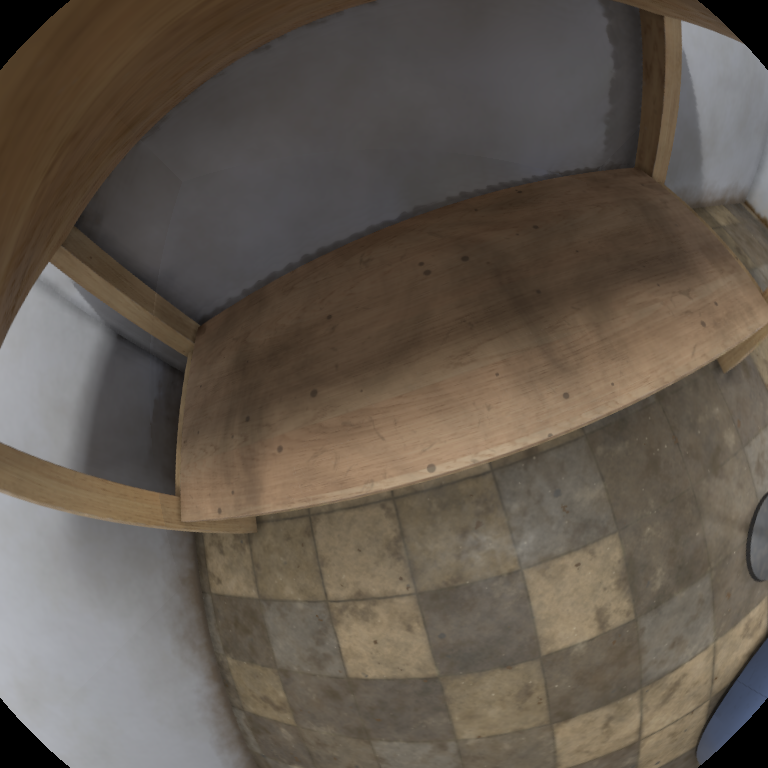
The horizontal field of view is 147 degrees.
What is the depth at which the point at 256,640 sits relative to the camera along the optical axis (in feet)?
1.782

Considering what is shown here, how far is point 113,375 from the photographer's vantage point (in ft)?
2.083

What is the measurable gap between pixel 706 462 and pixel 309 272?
0.999 m

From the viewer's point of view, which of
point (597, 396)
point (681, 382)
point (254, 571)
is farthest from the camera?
point (254, 571)

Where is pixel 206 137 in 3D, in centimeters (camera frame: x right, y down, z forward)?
(-32.7, -45.4, 34.7)

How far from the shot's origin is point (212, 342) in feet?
2.117

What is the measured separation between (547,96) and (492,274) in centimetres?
46.6

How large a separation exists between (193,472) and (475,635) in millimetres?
657

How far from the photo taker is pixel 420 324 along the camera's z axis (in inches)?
17.87

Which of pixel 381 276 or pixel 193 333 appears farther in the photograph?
pixel 193 333

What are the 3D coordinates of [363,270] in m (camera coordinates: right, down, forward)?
(-0.040, -0.220, 0.549)

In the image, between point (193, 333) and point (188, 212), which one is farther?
point (193, 333)

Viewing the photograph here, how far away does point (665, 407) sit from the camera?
453 mm

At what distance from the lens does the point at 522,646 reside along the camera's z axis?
381 millimetres

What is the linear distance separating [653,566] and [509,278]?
642 mm

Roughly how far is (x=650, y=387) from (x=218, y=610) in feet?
3.700

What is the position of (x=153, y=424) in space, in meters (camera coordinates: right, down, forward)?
(-0.729, 0.128, 0.744)

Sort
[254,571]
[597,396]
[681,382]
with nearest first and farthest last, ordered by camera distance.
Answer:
[597,396] → [681,382] → [254,571]

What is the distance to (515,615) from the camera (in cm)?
41.8

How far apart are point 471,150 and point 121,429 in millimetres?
1142

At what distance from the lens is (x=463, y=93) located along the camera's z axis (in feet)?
1.189

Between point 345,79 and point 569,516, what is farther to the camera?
point 569,516

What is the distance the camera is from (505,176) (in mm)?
542
